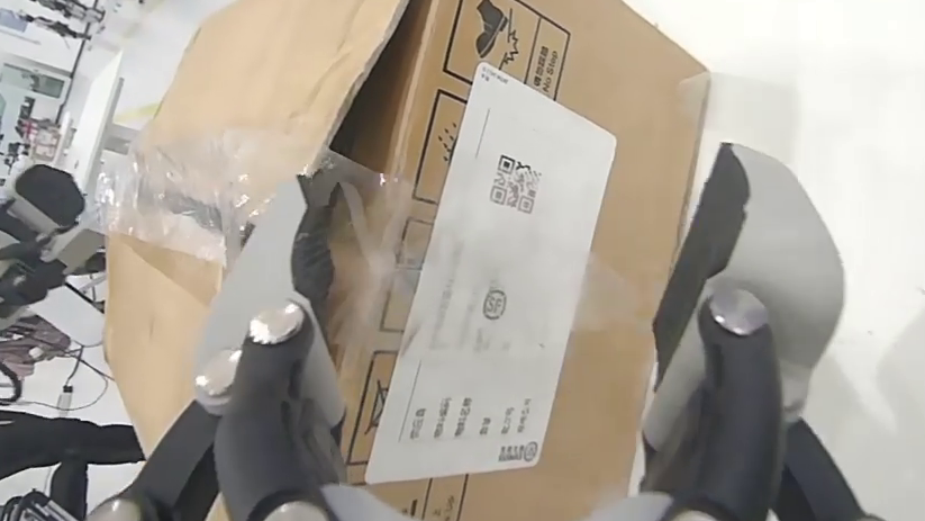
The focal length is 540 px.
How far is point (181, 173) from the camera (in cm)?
18.7
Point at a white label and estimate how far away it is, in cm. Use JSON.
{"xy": [492, 280], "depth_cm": 18.1}
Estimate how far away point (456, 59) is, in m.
0.17
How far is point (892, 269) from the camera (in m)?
0.19
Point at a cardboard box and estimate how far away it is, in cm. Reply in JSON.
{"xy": [292, 80], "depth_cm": 17.6}
